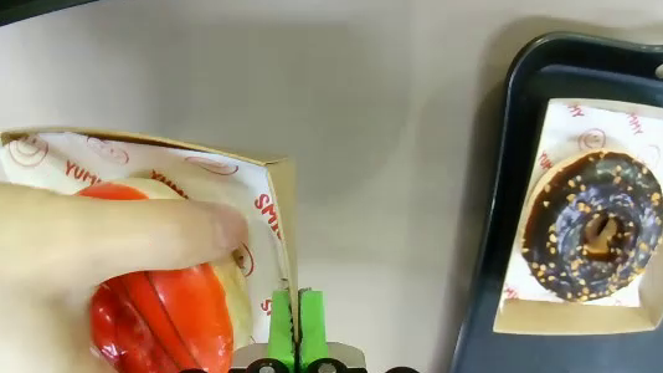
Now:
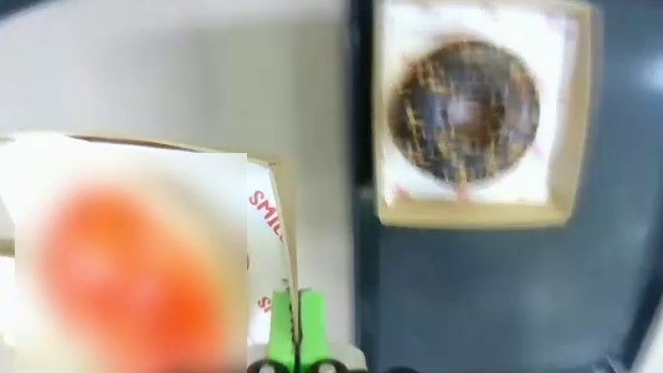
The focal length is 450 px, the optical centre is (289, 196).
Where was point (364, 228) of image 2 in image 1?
[459, 318]
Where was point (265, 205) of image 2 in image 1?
moved
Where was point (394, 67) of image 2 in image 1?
[541, 176]
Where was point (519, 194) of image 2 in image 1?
[617, 298]
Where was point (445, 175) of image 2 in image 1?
[566, 290]
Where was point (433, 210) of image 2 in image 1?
[540, 314]
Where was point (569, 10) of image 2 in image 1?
out of view
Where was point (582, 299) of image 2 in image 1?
out of view
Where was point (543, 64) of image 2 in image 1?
out of view
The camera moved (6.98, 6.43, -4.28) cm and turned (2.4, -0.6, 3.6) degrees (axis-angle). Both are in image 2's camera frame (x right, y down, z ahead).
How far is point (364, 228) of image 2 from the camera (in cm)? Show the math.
Match in image 1: (459, 318)
Lens distortion: too large to triangulate
Depth by eye ≈ 32.2 cm
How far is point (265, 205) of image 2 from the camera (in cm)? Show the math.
Match in image 1: it moved, so can't triangulate
Depth by eye ≈ 14.3 cm
